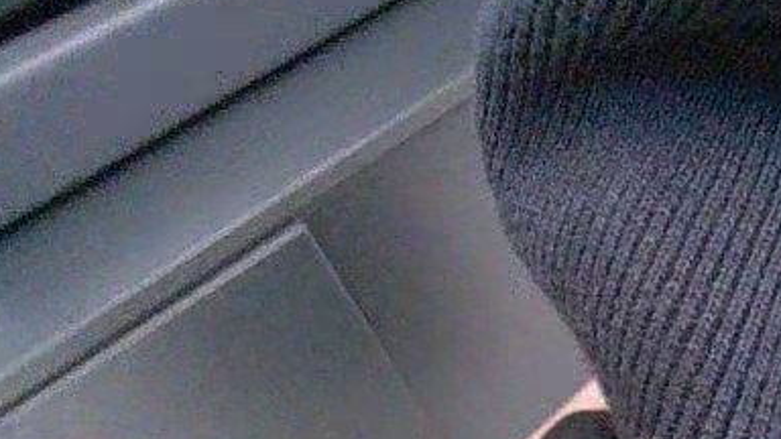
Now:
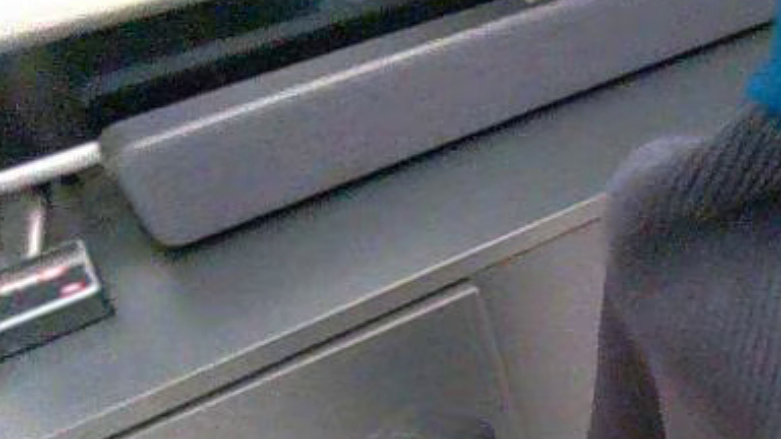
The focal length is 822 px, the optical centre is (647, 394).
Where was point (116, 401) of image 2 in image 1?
out of view
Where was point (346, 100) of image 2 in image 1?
[121, 52]
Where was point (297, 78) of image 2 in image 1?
[59, 35]
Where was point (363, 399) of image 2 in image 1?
[211, 363]
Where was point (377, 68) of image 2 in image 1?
[147, 11]
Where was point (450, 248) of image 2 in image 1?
[268, 190]
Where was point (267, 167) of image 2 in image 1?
[50, 140]
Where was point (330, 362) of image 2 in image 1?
[165, 331]
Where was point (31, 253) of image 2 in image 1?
out of view
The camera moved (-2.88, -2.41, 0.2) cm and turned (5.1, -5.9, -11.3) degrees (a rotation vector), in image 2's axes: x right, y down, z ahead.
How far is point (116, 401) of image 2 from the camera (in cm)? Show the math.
In image 1: out of view, so can't triangulate
Estimated depth ~ 47.5 cm
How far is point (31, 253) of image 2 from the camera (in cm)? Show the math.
In image 1: out of view, so can't triangulate
Estimated depth ~ 60.9 cm
